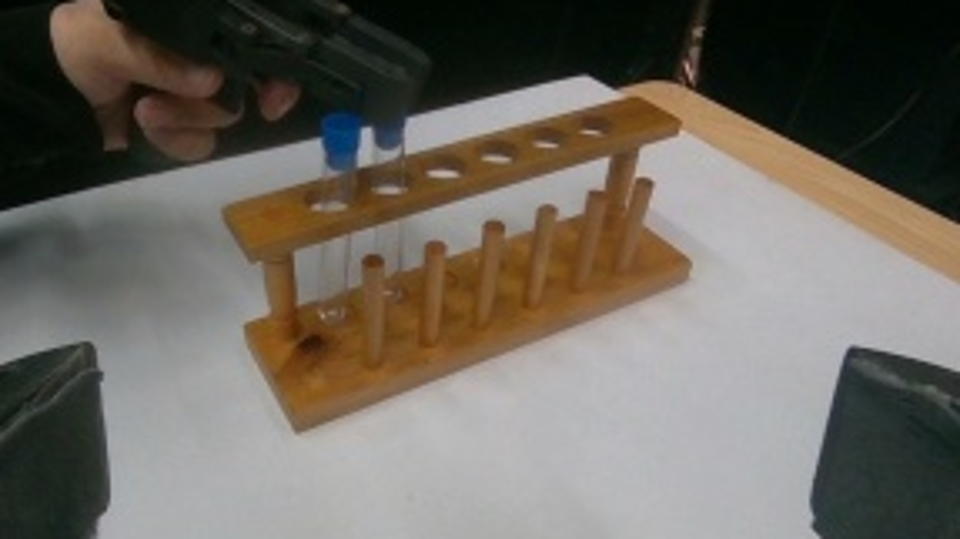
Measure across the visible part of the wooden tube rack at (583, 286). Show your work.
Physical size: about 10.2 cm
Edges: (440, 149), (495, 353)
Size in pixels = sqrt((495 - 440)^2 + (353 - 149)^2) = 211 px
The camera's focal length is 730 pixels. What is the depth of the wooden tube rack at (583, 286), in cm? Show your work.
Depth = focal length * physical size / size in pixels = 730 * 10.2 / 211 = 35.3 cm
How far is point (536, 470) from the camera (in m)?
0.315
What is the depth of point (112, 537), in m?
0.292
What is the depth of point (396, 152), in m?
0.316
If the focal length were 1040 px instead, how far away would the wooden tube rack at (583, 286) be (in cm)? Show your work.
Depth = focal length * physical size / size in pixels = 1040 * 10.2 / 211 = 50.3 cm
